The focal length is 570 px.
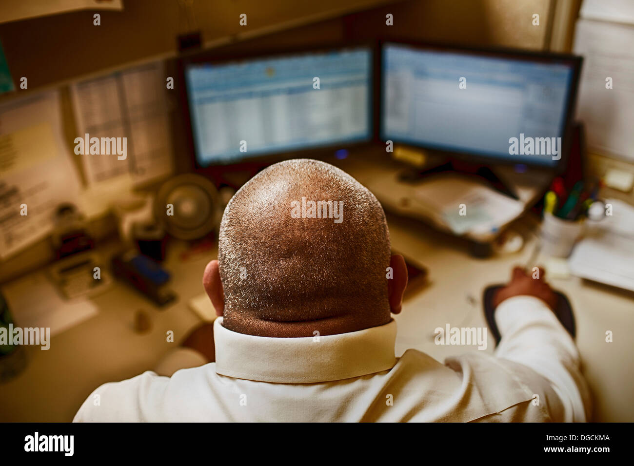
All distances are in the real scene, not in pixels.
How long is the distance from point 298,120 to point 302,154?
9cm

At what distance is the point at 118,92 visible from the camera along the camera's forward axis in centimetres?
123

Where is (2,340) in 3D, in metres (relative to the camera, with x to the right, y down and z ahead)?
(-0.56, 0.19, 1.00)

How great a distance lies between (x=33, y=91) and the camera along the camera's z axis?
1.08 m

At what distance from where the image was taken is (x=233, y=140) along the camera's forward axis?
4.42 ft

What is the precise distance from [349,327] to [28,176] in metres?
0.80

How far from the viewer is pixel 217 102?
4.24ft

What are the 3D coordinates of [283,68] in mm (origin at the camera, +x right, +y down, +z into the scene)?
(-79, -384, 1321)

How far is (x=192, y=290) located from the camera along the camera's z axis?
1212mm

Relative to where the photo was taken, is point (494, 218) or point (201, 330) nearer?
point (201, 330)

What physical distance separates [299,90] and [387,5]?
40 centimetres

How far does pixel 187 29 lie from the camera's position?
1.05 m

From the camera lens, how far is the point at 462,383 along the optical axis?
0.75m

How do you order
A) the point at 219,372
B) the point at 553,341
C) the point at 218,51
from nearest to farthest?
the point at 219,372 < the point at 553,341 < the point at 218,51

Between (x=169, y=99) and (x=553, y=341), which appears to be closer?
(x=553, y=341)

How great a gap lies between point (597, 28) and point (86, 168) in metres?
1.20

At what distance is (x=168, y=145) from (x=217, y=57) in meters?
0.27

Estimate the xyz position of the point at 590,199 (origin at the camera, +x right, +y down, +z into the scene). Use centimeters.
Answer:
(61, -8, 125)

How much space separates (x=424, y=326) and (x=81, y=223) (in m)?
0.77

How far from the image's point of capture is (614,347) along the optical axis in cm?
105

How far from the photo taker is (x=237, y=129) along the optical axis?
1341mm

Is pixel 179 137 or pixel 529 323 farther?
pixel 179 137

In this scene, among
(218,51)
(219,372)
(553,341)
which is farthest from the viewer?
(218,51)
